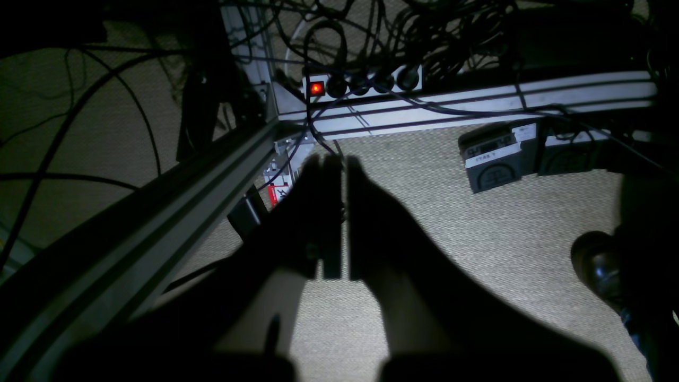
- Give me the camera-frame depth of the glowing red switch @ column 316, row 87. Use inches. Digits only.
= 23.5
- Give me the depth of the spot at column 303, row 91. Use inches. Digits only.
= 23.8
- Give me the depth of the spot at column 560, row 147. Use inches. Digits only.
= 22.8
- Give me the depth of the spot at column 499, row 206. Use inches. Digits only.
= 27.5
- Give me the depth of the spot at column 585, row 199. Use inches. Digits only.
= 26.4
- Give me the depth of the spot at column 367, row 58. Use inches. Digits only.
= 22.8
